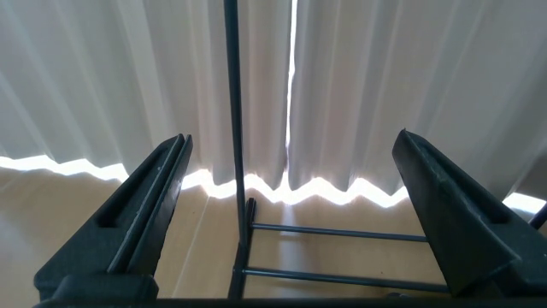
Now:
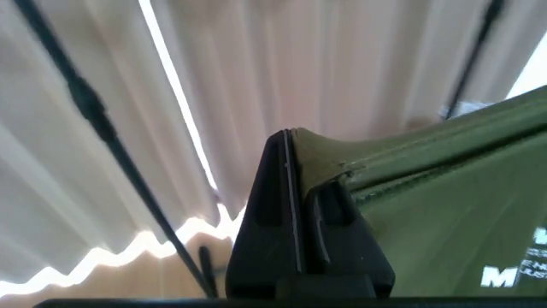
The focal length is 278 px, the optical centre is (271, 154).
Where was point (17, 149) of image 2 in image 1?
[143, 32]
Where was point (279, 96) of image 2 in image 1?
[390, 58]
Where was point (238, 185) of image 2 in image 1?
[311, 152]
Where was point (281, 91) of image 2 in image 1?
[393, 54]
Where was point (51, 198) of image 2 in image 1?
[146, 96]
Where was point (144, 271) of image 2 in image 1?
[192, 203]
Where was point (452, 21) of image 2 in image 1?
out of view
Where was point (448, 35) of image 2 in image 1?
out of view
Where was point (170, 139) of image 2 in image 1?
[267, 69]
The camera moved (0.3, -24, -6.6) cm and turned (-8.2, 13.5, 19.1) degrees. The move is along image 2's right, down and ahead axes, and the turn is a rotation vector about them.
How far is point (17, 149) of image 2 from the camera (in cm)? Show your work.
Same point in image 1: (143, 32)
Lens distortion: small
Without the rotation = (143, 32) rotated by (8.2, -13.5, -19.1) degrees = (-14, 29)
Disparity in y = 29 - 149 = -120 px
Pixels from centre = 29 - 154 = -125 px
Depth = (focal length · move down - pixels from centre · move ahead) / disparity = (278 · (-24) - (-125) · (-6.6)) / (-120) = (-6672 - 825) / (-120) = -7497 / (-120) = 62.5 cm
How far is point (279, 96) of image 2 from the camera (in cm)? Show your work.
Same point in image 1: (390, 58)
Lens distortion: small
Without the rotation = (390, 58) rotated by (8.2, -13.5, -19.1) degrees = (281, -6)
Disparity in y = -6 - 96 = -102 px
Pixels from centre = -6 - 154 = -160 px
Depth = (focal length · move down - pixels from centre · move ahead) / disparity = (278 · (-24) - (-160) · (-6.6)) / (-102) = (-6672 - 1056) / (-102) = -7728 / (-102) = 75.8 cm
